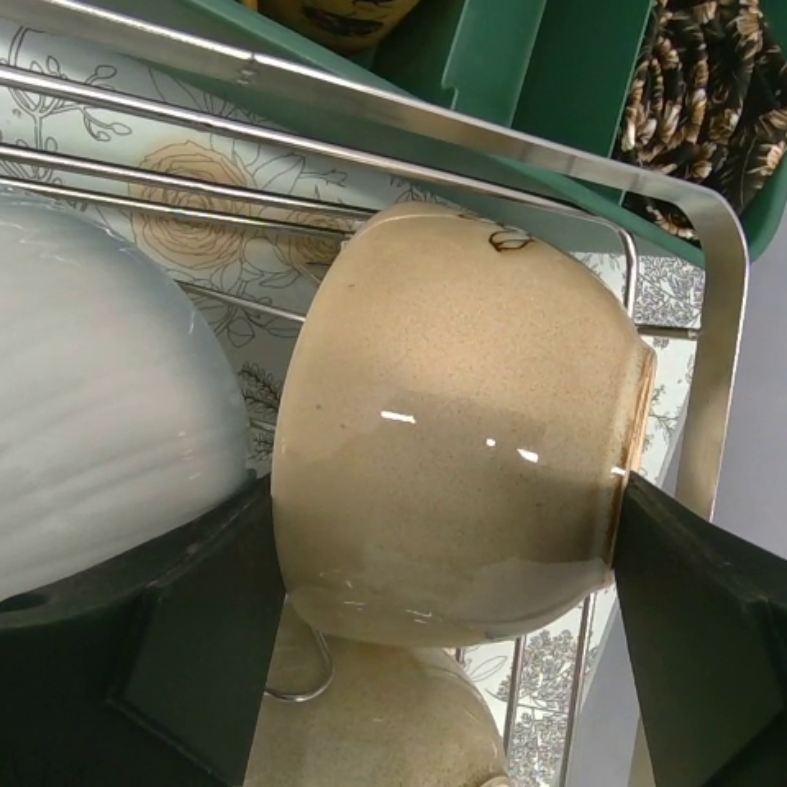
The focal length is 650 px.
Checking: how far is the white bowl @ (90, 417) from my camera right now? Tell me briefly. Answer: 100 millimeters, roughly.
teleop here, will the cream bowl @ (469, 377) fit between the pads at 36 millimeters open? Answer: No.
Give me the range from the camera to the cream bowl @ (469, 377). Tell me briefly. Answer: Maybe 120 millimeters.
